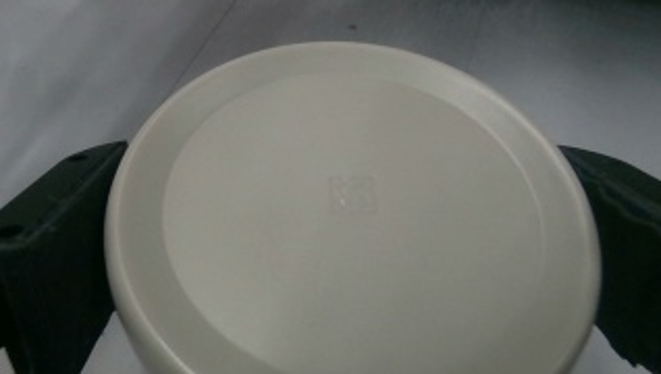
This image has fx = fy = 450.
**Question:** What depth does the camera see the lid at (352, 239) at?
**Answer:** 7.3cm.

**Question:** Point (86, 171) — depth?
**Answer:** 7.7cm.

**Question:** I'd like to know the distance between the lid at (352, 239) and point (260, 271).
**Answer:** 1.5cm.

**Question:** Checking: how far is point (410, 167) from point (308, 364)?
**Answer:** 3.9cm.

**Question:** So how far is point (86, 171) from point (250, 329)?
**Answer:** 4.1cm.

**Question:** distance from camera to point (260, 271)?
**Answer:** 6.9cm.

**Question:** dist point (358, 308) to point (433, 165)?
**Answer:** 3.0cm.

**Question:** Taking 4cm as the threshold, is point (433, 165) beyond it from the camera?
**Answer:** Yes.

